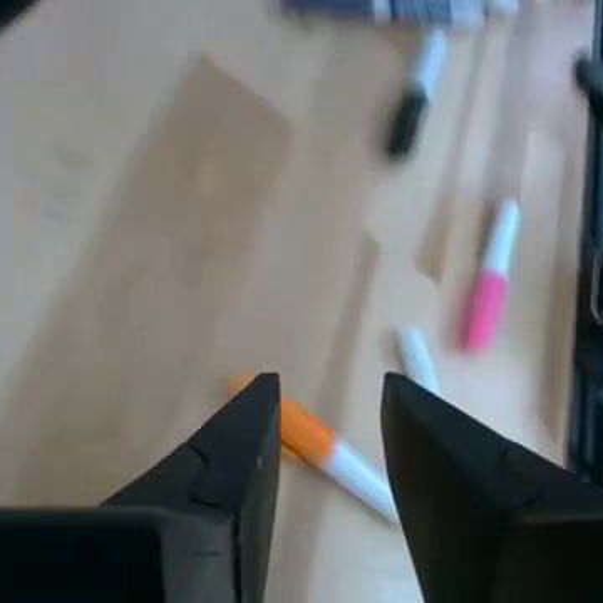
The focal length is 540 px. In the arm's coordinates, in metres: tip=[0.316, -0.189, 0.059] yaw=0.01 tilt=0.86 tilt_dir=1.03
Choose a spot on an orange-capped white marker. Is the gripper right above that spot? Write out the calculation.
Orange-capped white marker: pixel (317, 456)
Where the gripper would land: (202, 436)
Offset right in the picture ~ 0.037 m
Offset up in the picture ~ -0.004 m
Picture right, in the arm's axes = (cos(yaw), sin(yaw)) = (cos(0.01), sin(0.01)) = (1.000, 0.010)
Picture up, in the arm's axes = (-sin(yaw), cos(yaw)) = (-0.010, 1.000)
Move = offset right * picture right + offset up * picture up = 0.037 * (1.000, 0.010) + (-0.004) * (-0.010, 1.000) = (0.037, -0.004) m
New position = tip + move = (0.316, -0.189) + (0.037, -0.004) = (0.353, -0.193) m
Distance to move = sqrt(0.037**2 + (-0.004)**2) = 0.037 m
Lined up (within 0.02 m)? 0.037 >= 0.02, so no
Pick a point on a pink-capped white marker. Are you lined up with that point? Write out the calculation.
Pink-capped white marker: pixel (488, 293)
Where the gripper would land: (202, 436)
Offset right in the picture ~ 0.124 m
Offset up in the picture ~ 0.067 m
Picture right, in the arm's axes = (cos(yaw), sin(yaw)) = (cos(0.01), sin(0.01)) = (1.000, 0.010)
Picture up, in the arm's axes = (-sin(yaw), cos(yaw)) = (-0.010, 1.000)
Move = offset right * picture right + offset up * picture up = 0.124 * (1.000, 0.010) + 0.067 * (-0.010, 1.000) = (0.123, 0.068) m
New position = tip + move = (0.316, -0.189) + (0.123, 0.068) = (0.439, -0.121) m
Distance to move = sqrt(0.123**2 + 0.068**2) = 0.141 m
Lined up (within 0.02 m)? 0.141 >= 0.02, so no
